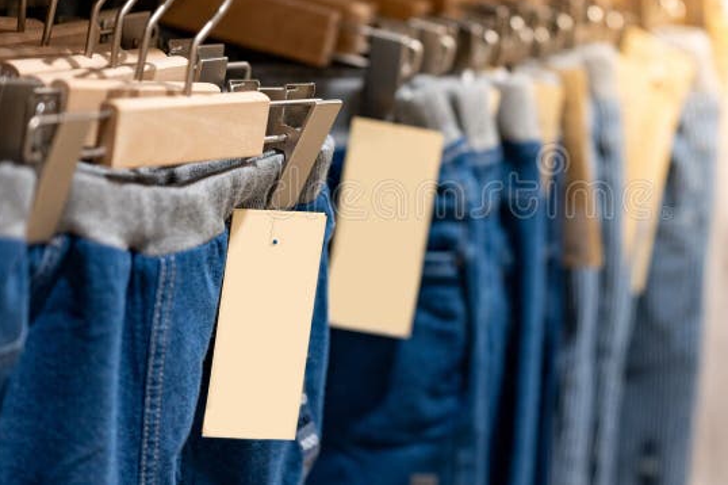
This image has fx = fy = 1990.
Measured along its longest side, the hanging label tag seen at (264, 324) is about 11.0 cm.
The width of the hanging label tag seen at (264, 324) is 4.4 cm.
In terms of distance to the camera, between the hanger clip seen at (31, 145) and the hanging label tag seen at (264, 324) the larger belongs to the hanging label tag.
